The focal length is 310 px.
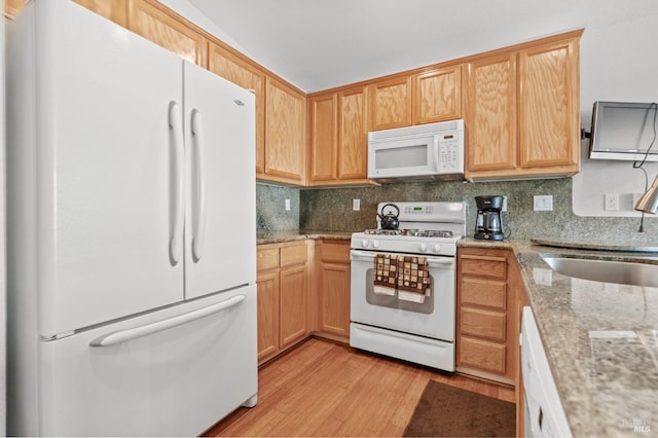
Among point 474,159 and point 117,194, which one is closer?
point 117,194

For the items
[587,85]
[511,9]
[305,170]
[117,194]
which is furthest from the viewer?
[305,170]

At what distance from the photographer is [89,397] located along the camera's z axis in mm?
1061

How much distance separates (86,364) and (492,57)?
114 inches

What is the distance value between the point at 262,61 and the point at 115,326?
7.30 feet

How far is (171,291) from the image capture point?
1.28 metres

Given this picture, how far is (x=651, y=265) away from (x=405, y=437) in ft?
4.44

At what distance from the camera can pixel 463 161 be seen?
2.30 meters

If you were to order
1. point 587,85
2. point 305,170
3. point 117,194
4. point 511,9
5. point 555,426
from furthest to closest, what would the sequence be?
point 305,170
point 587,85
point 511,9
point 117,194
point 555,426

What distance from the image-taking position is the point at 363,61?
8.32 ft

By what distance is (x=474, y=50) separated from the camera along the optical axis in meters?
2.34

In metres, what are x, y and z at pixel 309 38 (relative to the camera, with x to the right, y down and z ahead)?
(-0.14, -1.29, 2.22)

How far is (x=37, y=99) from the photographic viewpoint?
970mm

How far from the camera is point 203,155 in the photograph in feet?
4.56

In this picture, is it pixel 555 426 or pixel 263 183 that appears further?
pixel 263 183

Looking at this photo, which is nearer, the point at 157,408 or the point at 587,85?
the point at 157,408

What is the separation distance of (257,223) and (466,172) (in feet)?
5.90

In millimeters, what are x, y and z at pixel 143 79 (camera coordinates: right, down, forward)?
(-714, -536, 1198)

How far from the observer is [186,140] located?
134cm

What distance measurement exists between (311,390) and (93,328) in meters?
1.32

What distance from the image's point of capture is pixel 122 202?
1133mm

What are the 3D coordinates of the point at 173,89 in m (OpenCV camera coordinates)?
(-0.65, -0.54, 1.30)

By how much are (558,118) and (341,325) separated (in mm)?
2192
